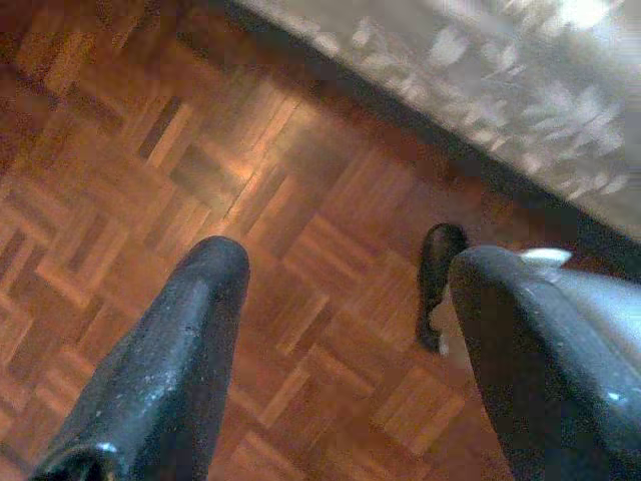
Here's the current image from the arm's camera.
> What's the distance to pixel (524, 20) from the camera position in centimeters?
24.9 centimetres
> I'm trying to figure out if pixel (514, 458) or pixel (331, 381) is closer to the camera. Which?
pixel (514, 458)
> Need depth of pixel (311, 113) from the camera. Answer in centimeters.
66.2 centimetres
